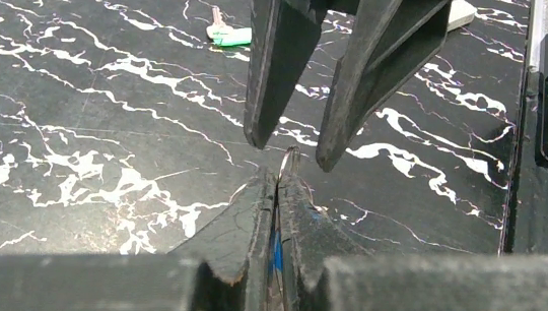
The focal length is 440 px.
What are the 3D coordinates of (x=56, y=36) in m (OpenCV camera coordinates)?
(-0.189, -0.104, 0.377)

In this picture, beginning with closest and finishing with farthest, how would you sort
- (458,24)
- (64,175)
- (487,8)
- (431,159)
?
(64,175), (431,159), (458,24), (487,8)

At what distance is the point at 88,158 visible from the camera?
0.302 meters

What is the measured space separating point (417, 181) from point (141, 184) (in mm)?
195

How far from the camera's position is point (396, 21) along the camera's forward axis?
0.506 ft

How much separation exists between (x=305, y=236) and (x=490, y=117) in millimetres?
344

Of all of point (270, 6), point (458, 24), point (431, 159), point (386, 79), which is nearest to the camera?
point (270, 6)

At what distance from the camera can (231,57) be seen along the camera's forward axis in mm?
385

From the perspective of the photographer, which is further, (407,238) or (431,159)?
(431,159)

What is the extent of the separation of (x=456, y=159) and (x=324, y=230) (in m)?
0.282

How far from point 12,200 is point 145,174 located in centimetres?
8.1

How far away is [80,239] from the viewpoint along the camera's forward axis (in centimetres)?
26.7

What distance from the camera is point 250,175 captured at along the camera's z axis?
30.9 centimetres

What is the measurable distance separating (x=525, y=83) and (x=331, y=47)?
19.3cm

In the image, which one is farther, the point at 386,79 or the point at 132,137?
the point at 132,137

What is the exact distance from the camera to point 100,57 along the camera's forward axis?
36.6 cm

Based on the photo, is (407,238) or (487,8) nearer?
(407,238)

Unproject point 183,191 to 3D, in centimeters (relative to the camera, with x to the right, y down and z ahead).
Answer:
(-6.0, 2.3, 29.4)

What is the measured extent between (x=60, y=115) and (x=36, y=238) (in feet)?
0.325

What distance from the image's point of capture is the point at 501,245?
0.979 ft

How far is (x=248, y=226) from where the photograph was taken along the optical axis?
0.310 feet

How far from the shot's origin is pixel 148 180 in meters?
0.297

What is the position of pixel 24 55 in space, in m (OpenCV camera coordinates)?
(-0.205, -0.082, 0.358)
